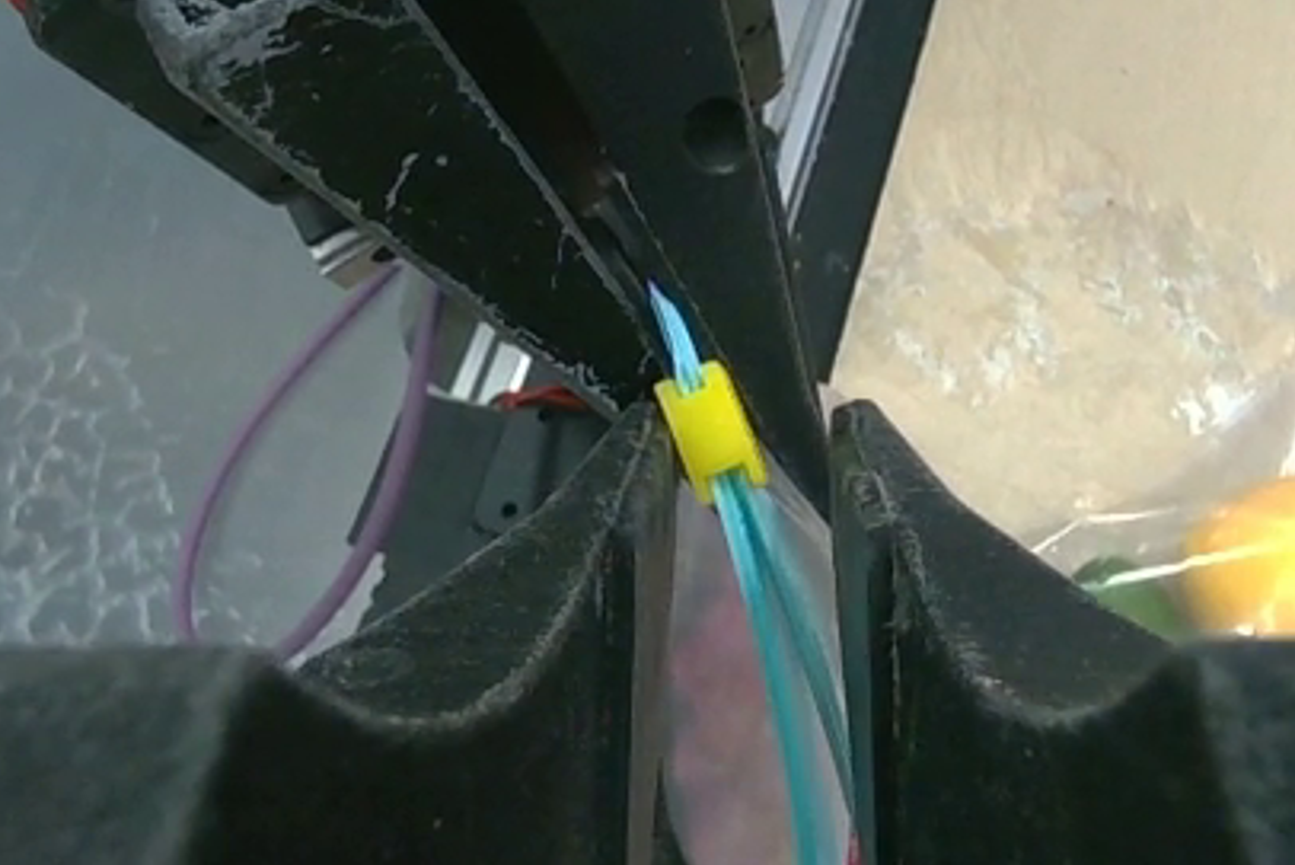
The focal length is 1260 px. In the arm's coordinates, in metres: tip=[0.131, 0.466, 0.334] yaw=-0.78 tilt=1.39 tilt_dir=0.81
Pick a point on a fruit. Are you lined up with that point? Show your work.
Fruit: pixel (1290, 560)
Where the gripper would land if lowered straight down: (758, 444)
Offset right in the picture ≈ 0.138 m
Offset up in the picture ≈ 0.054 m (measured in the arm's xy plane; from this camera angle, the point appears below the landing spot)
Picture right, in the arm's axes = (cos(yaw), sin(yaw)) = (cos(-0.78), sin(-0.78)) = (0.711, -0.703)
Picture up, in the arm's axes = (-sin(yaw), cos(yaw)) = (0.703, 0.711)
Move = offset right × picture right + offset up × picture up = 0.138 × (0.711, -0.703) + 0.054 × (0.703, 0.711) = (0.136, -0.059) m
New position = tip + move = (0.131, 0.466) + (0.136, -0.059) = (0.267, 0.407) m
Length of the move = √(0.136² + (-0.059)²) = 0.148 m
Lined up (within 0.02 m)? 0.148 ≥ 0.02, so no
